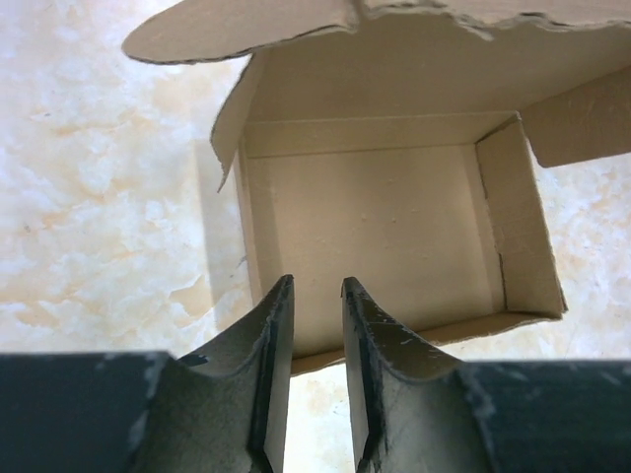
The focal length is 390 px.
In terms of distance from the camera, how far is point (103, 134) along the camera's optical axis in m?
0.31

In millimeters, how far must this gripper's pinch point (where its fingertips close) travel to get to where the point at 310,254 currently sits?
194

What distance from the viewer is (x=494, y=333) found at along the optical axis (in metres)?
0.33

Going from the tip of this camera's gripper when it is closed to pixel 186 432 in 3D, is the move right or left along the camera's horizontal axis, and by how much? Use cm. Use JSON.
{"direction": "left", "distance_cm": 1.7}

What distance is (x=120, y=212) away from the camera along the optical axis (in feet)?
1.00

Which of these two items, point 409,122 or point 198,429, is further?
point 409,122

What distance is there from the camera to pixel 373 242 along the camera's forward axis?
1.181ft

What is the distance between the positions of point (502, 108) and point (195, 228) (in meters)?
0.27

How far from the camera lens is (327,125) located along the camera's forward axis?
0.960 feet

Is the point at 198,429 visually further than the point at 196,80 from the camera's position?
No

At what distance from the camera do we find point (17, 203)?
0.942ft

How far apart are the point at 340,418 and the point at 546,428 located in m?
0.33

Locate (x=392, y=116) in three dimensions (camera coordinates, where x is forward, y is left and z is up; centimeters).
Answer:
(29.6, -5.6, 9.3)

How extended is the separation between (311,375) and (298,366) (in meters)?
0.02

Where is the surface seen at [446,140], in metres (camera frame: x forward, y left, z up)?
(0.380, -0.124, 0.096)

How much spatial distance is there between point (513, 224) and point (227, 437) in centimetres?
37.6

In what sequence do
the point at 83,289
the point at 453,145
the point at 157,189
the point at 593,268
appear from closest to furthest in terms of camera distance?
the point at 83,289
the point at 157,189
the point at 453,145
the point at 593,268

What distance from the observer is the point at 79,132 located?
0.31 metres

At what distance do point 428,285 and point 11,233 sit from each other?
1.140ft

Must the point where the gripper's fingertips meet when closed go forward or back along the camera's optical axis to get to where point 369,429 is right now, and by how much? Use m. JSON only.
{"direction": "back", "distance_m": 0.069}

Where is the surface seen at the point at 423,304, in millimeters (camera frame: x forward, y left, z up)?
(364, -98, -63)

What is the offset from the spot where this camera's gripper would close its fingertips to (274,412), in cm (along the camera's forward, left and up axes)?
(-5.3, 1.2, -2.5)

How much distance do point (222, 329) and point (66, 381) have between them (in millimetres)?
293

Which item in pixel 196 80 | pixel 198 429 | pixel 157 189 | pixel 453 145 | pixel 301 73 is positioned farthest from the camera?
pixel 453 145

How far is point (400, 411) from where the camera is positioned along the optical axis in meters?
0.05

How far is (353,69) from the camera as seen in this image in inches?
8.07

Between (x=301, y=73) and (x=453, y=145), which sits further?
(x=453, y=145)
